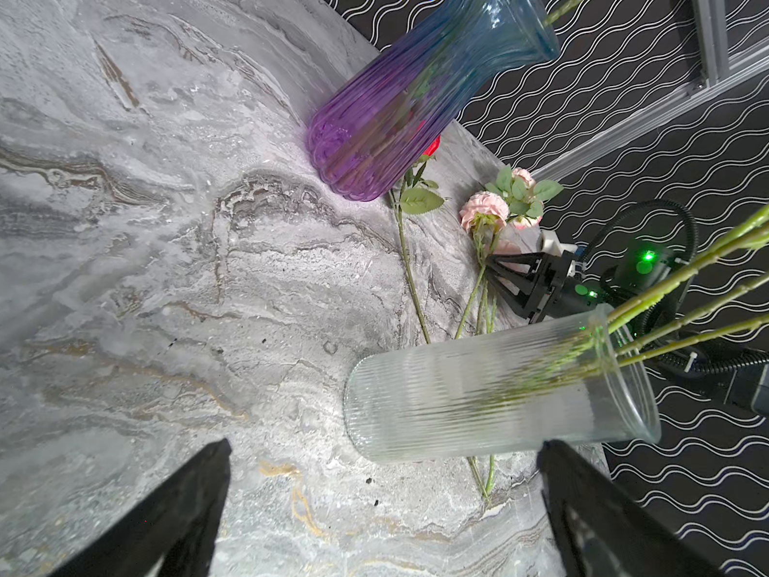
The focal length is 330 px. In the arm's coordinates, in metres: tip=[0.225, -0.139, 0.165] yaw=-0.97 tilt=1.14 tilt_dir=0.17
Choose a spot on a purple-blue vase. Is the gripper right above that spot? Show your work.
Purple-blue vase: pixel (393, 108)
Going straight down, the gripper lands at: (204, 467)
Error right in the picture ≈ 0.056 m
Error up in the picture ≈ 0.250 m
Picture right, in the arm's axes = (cos(yaw), sin(yaw)) = (cos(-0.97), sin(-0.97)) = (0.565, -0.825)
Picture up, in the arm's axes = (-sin(yaw), cos(yaw)) = (0.825, 0.565)
Move = error right × picture right + error up × picture up = 0.056 × (0.565, -0.825) + 0.250 × (0.825, 0.565) = (0.238, 0.095) m
Target = tip + move = (0.225, -0.139) + (0.238, 0.095) = (0.463, -0.044) m
Distance to move = √(0.238² + 0.095²) = 0.256 m
Lined up (within 0.02 m)? 0.256 ≥ 0.02, so no
